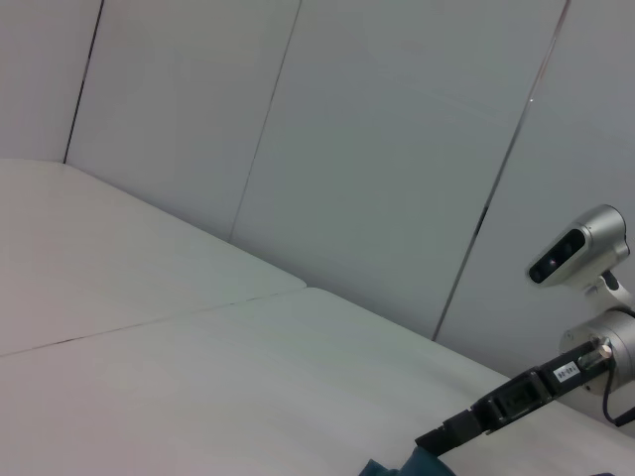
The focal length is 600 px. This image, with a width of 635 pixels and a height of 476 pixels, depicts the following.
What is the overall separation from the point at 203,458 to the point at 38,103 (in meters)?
0.89

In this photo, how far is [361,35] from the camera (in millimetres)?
920

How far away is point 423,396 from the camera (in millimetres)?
662

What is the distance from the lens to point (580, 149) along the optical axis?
2.599 feet

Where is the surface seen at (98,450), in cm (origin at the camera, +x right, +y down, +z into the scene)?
(-14.0, 13.7, 40.2)

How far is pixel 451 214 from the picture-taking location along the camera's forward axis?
0.87 metres

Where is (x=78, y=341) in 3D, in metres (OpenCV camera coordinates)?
(-0.204, 0.087, 0.534)

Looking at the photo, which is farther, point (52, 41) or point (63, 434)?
point (52, 41)

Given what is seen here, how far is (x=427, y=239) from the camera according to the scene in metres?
0.89

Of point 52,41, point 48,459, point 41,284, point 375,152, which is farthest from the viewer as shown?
point 52,41

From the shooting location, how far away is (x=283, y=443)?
18.91 inches

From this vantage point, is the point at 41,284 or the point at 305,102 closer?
the point at 41,284

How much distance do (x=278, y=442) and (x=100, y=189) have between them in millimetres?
742

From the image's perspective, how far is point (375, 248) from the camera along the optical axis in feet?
3.04

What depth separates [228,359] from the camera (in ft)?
1.95

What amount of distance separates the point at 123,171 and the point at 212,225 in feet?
0.74

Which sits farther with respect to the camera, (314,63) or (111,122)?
(111,122)

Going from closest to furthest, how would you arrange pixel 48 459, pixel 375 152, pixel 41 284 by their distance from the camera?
1. pixel 48 459
2. pixel 41 284
3. pixel 375 152

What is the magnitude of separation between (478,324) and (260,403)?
43.6 cm

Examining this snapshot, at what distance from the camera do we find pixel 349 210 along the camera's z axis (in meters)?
0.94

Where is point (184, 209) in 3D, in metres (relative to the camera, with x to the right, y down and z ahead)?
(-0.228, -0.059, 1.088)

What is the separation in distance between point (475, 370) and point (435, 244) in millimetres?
190

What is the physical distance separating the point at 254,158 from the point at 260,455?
0.64 metres
